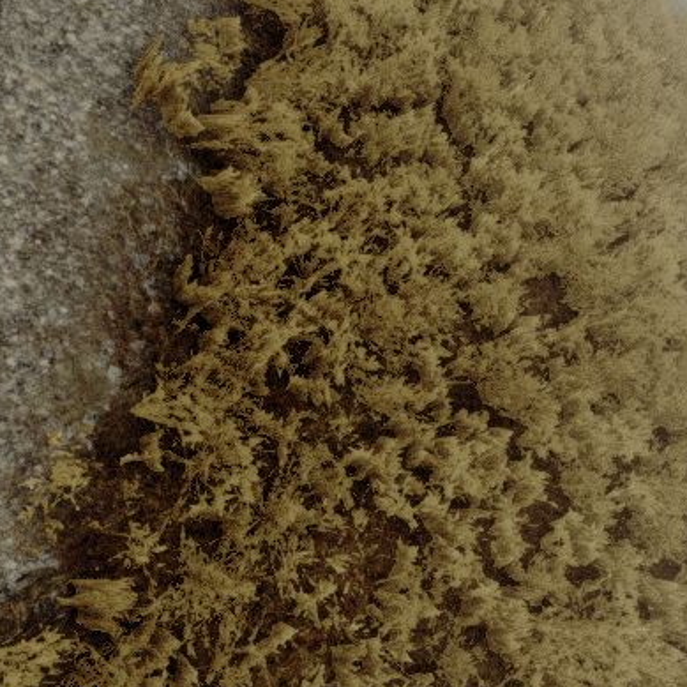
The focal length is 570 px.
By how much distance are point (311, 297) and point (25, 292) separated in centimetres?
170

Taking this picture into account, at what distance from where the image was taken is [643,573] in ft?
16.3

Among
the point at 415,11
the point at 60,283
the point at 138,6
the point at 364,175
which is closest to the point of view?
the point at 60,283

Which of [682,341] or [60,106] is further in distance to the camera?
[682,341]

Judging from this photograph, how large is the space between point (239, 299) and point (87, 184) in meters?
1.09

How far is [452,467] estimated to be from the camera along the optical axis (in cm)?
419

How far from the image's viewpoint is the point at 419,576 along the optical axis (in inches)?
164

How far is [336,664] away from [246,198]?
3138mm

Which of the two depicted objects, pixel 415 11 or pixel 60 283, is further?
pixel 415 11

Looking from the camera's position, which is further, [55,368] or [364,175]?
[364,175]

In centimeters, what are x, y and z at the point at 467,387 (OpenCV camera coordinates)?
(109, 37, 481)

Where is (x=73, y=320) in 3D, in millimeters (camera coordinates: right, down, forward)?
(-1441, -137, 3270)

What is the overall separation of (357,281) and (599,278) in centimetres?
261

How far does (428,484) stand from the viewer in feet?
13.7

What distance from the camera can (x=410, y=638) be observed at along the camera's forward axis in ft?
13.1

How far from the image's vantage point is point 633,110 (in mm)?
6533

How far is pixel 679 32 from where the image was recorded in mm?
8031

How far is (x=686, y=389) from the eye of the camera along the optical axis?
17.6 feet

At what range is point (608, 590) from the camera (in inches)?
179

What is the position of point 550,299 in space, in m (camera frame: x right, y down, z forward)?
(2.14, -0.46, 5.56)

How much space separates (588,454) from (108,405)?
3.91 metres

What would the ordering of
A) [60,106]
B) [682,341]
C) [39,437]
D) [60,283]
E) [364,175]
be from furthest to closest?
[682,341] → [364,175] → [60,106] → [60,283] → [39,437]

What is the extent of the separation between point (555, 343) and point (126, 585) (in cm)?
408
